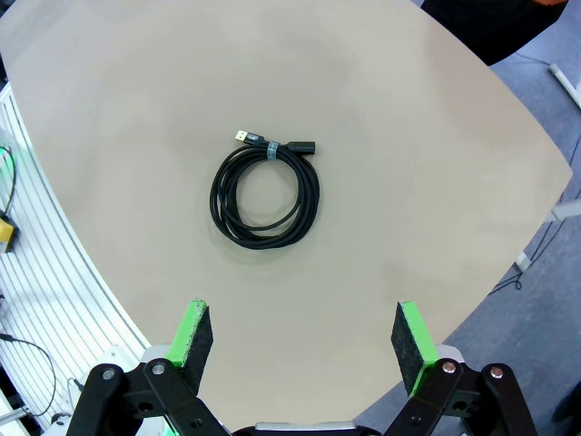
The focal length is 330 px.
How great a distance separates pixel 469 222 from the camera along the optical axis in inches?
14.36

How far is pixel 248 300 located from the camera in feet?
1.240

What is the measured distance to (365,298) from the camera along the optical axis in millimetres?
368

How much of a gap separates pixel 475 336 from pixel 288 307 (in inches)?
46.37

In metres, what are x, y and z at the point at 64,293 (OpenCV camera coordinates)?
(-0.469, 0.139, 0.554)

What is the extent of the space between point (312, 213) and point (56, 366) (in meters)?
0.654

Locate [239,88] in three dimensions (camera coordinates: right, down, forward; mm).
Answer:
(-69, -180, 402)

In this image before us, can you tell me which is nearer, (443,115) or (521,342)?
(443,115)

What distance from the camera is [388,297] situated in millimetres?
366

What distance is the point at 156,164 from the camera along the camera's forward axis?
0.402 meters

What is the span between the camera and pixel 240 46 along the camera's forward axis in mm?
408

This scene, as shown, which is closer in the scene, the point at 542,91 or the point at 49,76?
the point at 49,76

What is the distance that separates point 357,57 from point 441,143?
0.158 m

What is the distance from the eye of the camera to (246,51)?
407mm

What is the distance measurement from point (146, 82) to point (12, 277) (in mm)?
585

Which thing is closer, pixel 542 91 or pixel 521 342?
pixel 521 342

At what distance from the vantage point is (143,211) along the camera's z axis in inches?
15.66

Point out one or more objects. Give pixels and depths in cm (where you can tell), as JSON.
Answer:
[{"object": "coiled cable", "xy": [219, 197]}, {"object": "table", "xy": [409, 135], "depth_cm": 38.0}]
